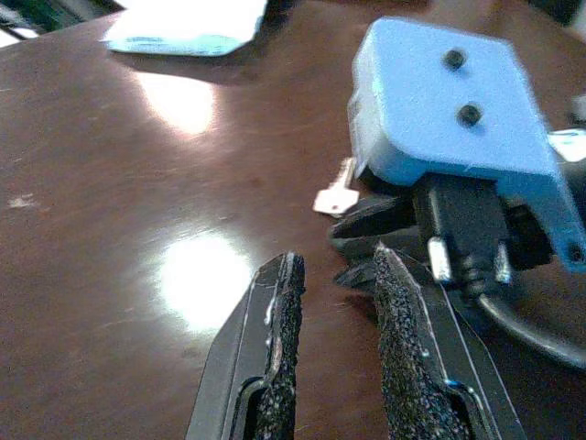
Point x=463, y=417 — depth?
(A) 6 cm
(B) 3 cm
(A)
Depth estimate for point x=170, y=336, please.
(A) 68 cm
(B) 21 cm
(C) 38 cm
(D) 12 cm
(B)
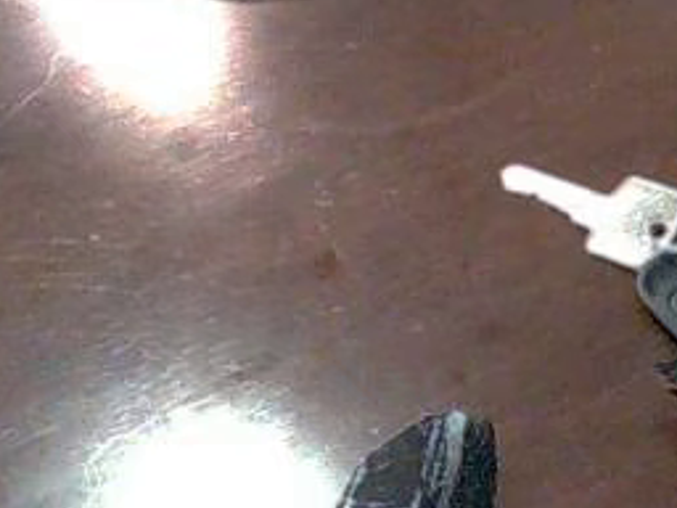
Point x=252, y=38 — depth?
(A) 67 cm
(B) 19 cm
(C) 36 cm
(C)
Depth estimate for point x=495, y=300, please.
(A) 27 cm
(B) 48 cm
(A)
